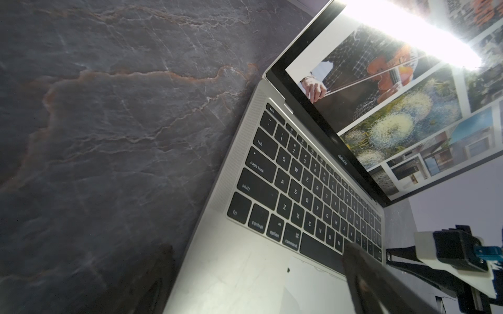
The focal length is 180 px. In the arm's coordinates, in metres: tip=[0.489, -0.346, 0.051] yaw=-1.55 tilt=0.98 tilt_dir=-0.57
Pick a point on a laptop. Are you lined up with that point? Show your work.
Laptop: pixel (297, 200)
Where the gripper would land if lowered vertically: (227, 247)
Error right in the picture ~ 0.074 m
Error up in the picture ~ 0.031 m
Picture right, in the arm's axes = (cos(yaw), sin(yaw)) = (cos(-1.55), sin(-1.55)) = (0.021, -1.000)
Picture up, in the arm's axes = (-sin(yaw), cos(yaw)) = (1.000, 0.021)
Move = error right * picture right + error up * picture up = 0.074 * (0.021, -1.000) + 0.031 * (1.000, 0.021) = (0.033, -0.073) m
Goal = tip + move = (0.489, -0.346) + (0.033, -0.073) = (0.522, -0.419) m
Length of the move = sqrt(0.033**2 + (-0.073)**2) = 0.080 m
Lined up (within 0.02 m)? 0.080 >= 0.02, so no
